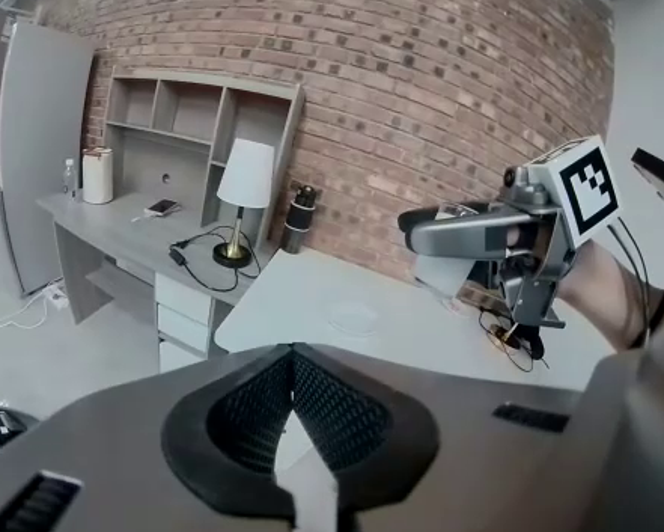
**If I'm looking through this camera, how far away is the dish at (357, 317), in metres?**
0.664 m

**Estimate, in the real 3D scene, the distance from point (396, 288) to the dish at (357, 317). In metres, please.**
0.328 m

**Let me know the depth of point (196, 217). In metres, please.**
0.854 m

**How much distance separates the camera from point (124, 65), in metres?**
0.596 m

